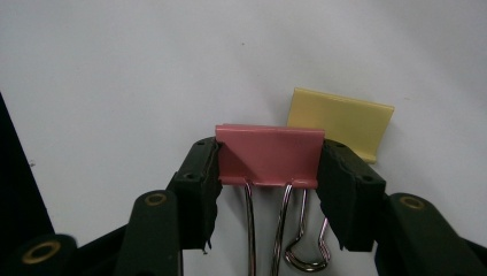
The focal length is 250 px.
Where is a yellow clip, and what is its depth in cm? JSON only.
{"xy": [352, 119], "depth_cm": 10.5}
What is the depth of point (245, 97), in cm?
13.2
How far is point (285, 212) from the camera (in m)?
0.111
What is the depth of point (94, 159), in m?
0.133
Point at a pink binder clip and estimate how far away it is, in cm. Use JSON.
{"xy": [268, 154], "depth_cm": 8.4}
